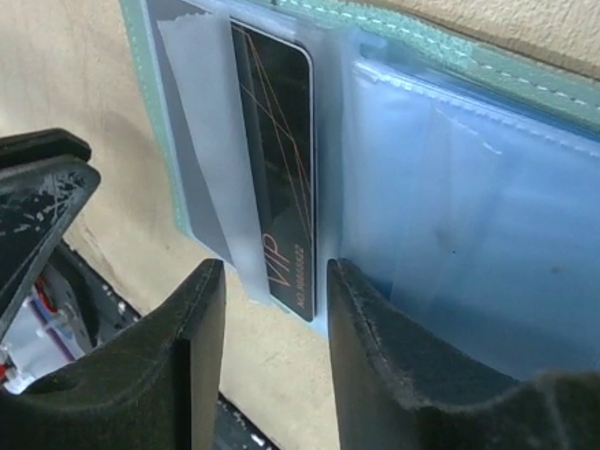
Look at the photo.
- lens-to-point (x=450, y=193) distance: 0.104 m
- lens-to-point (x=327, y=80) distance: 0.113 m
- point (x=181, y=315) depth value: 0.102 m
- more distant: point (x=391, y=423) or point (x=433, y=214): Point (x=433, y=214)
